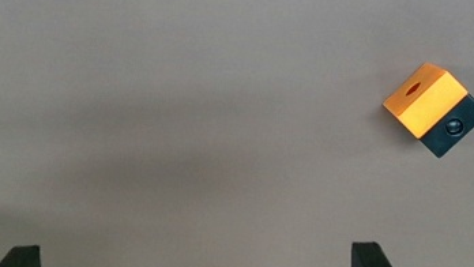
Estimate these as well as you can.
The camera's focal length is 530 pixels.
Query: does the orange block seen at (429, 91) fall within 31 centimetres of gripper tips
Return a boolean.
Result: False
